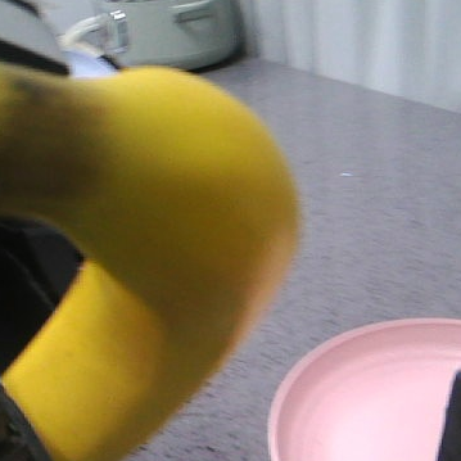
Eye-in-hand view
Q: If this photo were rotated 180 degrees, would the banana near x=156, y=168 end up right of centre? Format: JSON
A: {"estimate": "yes"}
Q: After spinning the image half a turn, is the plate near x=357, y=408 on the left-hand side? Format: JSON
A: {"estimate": "yes"}
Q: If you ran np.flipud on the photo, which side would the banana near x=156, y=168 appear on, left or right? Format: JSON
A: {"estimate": "left"}
